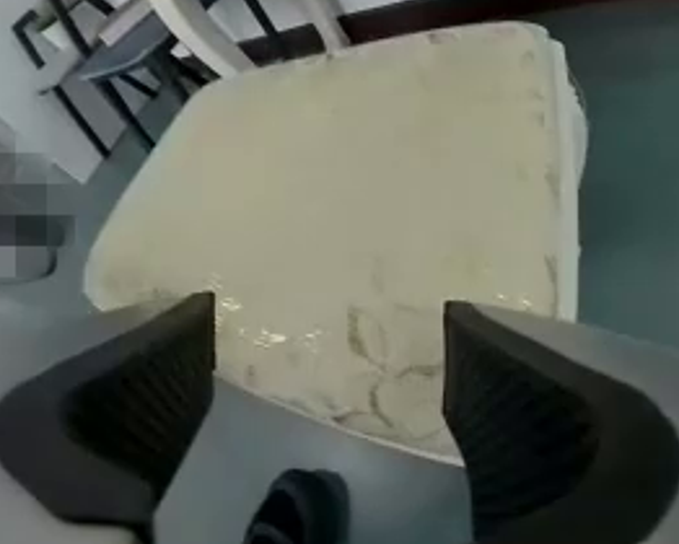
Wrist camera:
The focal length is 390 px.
1. The spot at pixel (136, 94) further away than the spot at pixel (115, 24)? Return a boolean.
True
2. From the camera, how far is the spot at pixel (288, 462)?
65.8 centimeters
3. how far is the spot at pixel (288, 462) from the spot at pixel (115, 24) in real life
91.4 centimeters
4. how far away is the spot at pixel (149, 63) from the spot at pixel (136, 94)
99.9 centimeters
